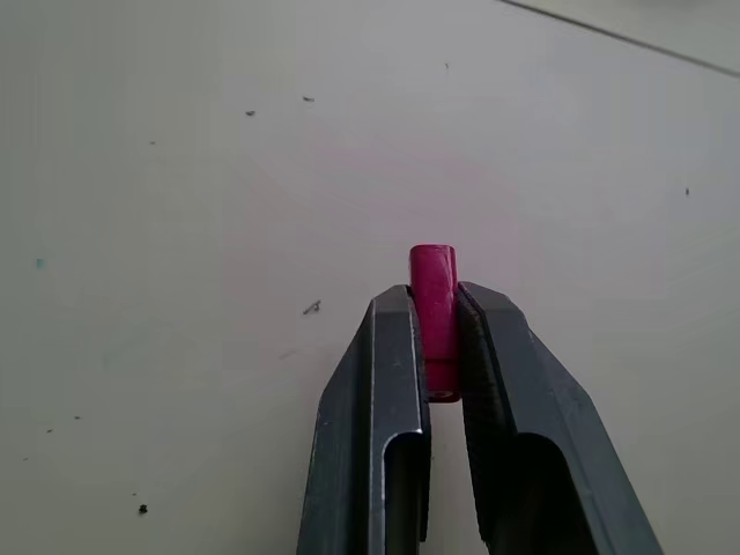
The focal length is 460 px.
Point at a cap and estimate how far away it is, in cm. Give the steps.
Pixel: (434, 301)
Edges: (432, 244), (438, 401)
Span in the image = sqrt((438 - 432)^2 + (401 - 244)^2) = 157 px
Real span: about 3.3 cm
Distance = focal length * real span / span in the image = 460 * 3.3 / 157 = 9.7 cm
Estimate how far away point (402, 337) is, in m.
0.073
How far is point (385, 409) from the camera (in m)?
0.062
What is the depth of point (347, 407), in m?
0.066
